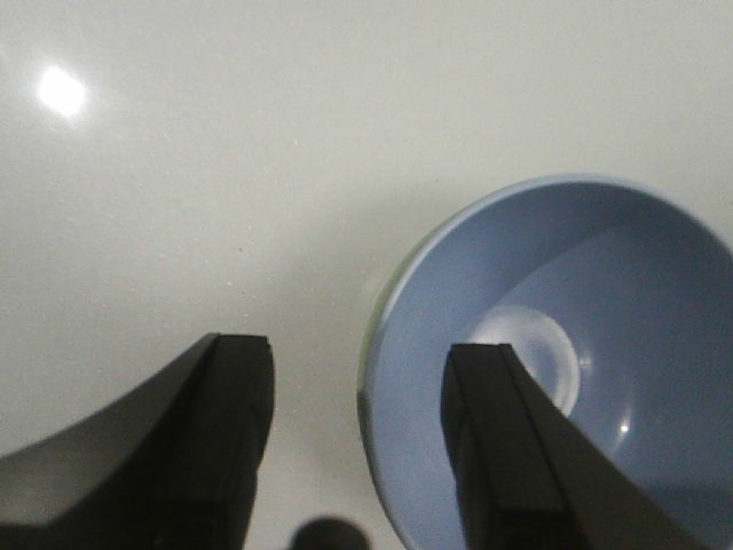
Measured from the camera, the surface at [293, 199] is 0.236 metres away.
Seen from the camera, the surface at [26, 212] lies at a depth of 0.229 metres.
The distance between the lens and the surface at [457, 515] is 0.187 metres.
Looking through the camera, the surface at [611, 201] is about 0.180 metres away.
The distance between the lens and the surface at [179, 108] is 0.235 metres.
The z-distance from the camera to the surface at [336, 446] is 0.232 metres.
